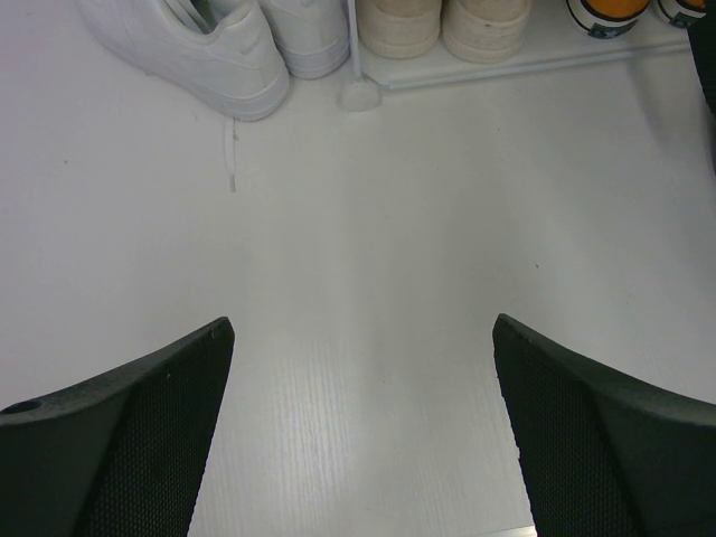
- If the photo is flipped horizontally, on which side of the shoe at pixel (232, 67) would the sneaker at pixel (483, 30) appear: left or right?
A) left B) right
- A
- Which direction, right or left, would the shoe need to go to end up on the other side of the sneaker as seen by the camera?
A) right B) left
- A
